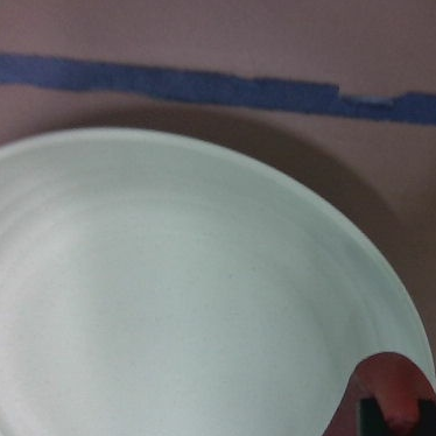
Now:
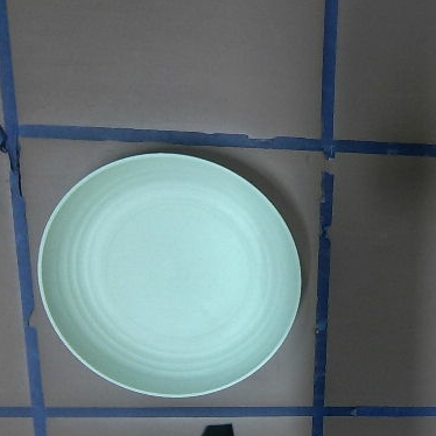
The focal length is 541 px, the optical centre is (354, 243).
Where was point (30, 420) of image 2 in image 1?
out of view
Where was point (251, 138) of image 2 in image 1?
[345, 93]
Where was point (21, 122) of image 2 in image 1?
out of view
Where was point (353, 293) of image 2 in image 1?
out of view
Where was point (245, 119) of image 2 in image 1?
[334, 48]
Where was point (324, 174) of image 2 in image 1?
out of view
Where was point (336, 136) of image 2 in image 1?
out of view
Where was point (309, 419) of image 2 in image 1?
out of view
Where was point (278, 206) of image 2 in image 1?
[392, 251]
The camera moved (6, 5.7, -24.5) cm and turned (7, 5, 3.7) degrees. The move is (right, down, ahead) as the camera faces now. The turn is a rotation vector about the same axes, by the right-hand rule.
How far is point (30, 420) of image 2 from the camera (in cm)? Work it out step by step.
Match in image 1: out of view, so can't triangulate
Estimated depth ≈ 46.7 cm
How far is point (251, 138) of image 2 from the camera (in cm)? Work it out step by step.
Match in image 1: (345, 93)
Lens distortion: small
With the camera's turn undone = (345, 93) rotated by (-7, -5, -3.7) degrees = (291, 164)
Disparity in x = 291 − 251 = 40 px
Pixels from centre = 291 − 354 = -63 px
Depth = (focal length × move right − pixels from centre × move ahead) ÷ disparity = (541 × 6 − (-63) × (-24.5)) ÷ 40 = (3246 − 1543.5) ÷ 40 = 1702.5 ÷ 40 = 42.6 cm
